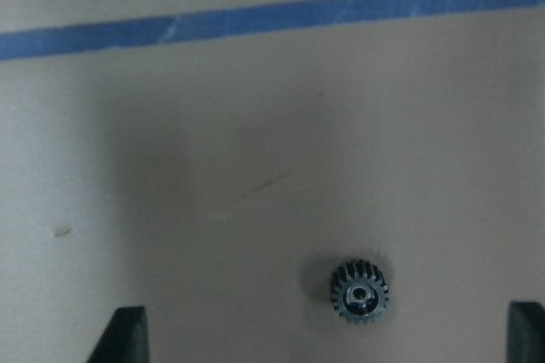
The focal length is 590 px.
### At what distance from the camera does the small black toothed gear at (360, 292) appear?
Roughly 9.0 inches from the viewpoint.

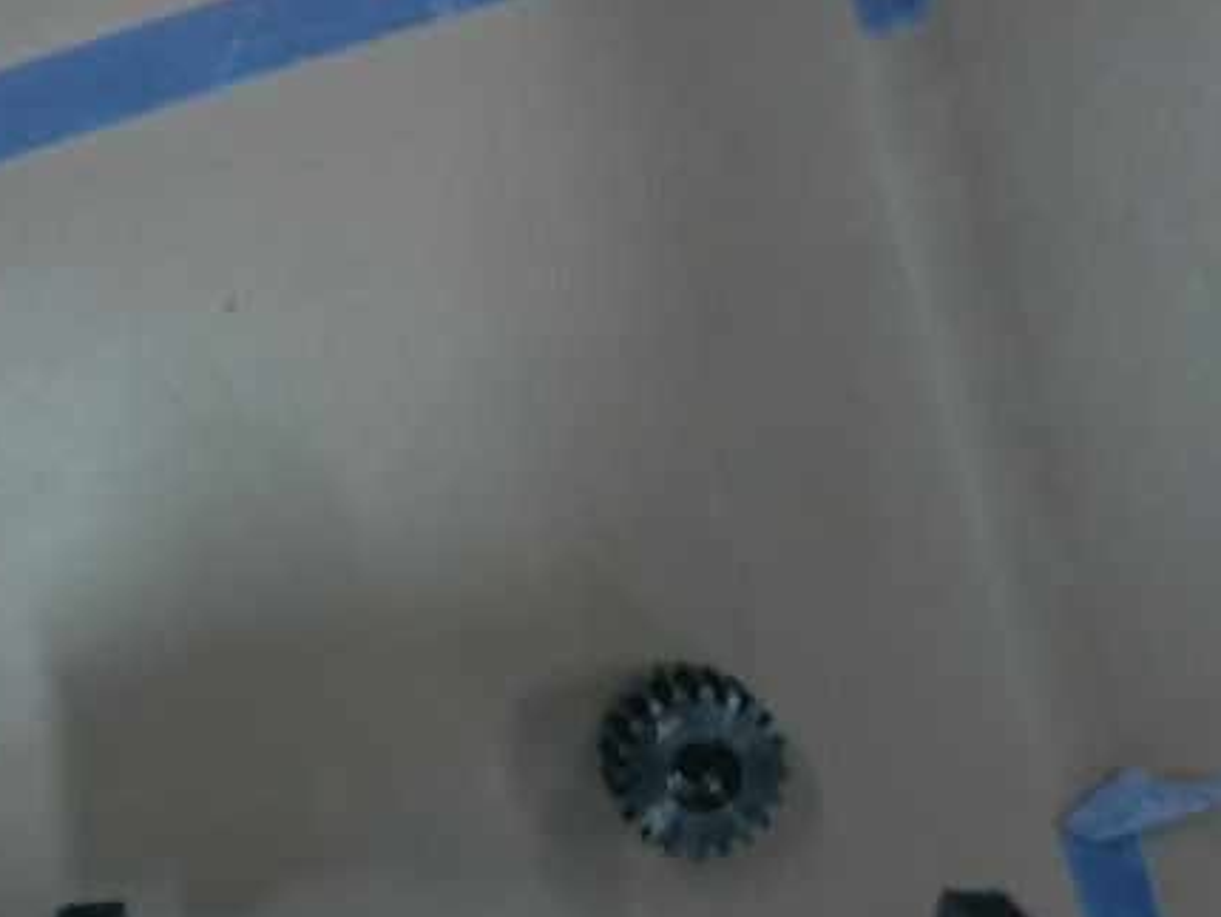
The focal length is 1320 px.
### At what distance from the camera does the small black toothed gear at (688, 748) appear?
Roughly 6.5 inches from the viewpoint.

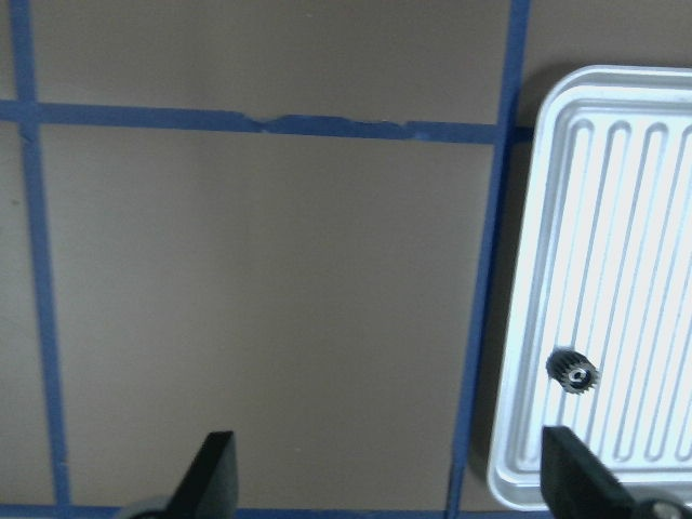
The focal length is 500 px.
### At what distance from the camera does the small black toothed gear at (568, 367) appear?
Roughly 11.7 inches from the viewpoint.

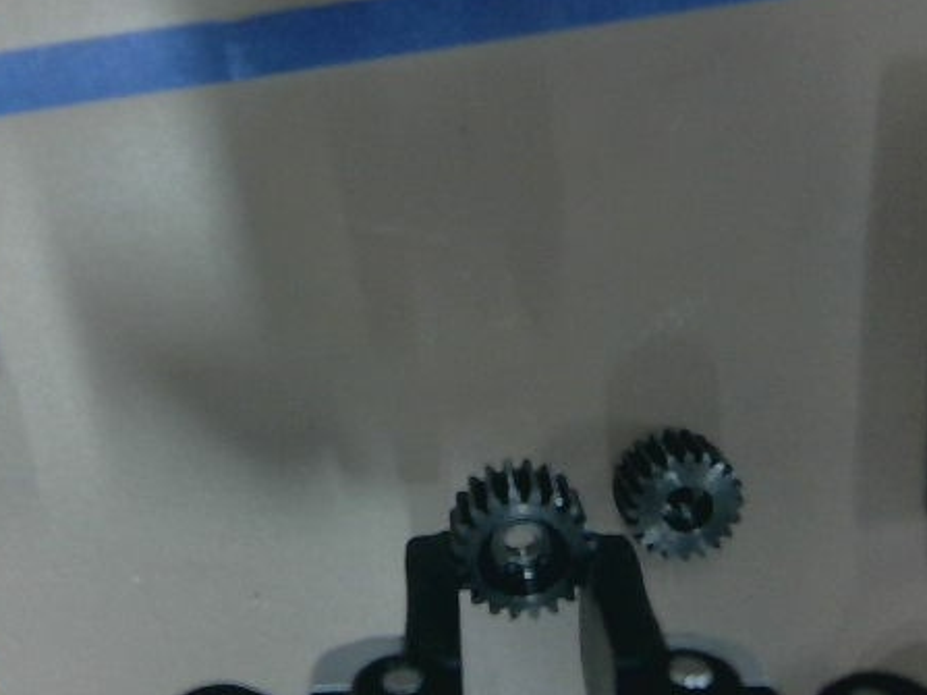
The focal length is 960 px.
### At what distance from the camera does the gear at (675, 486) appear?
Roughly 6.7 inches from the viewpoint.

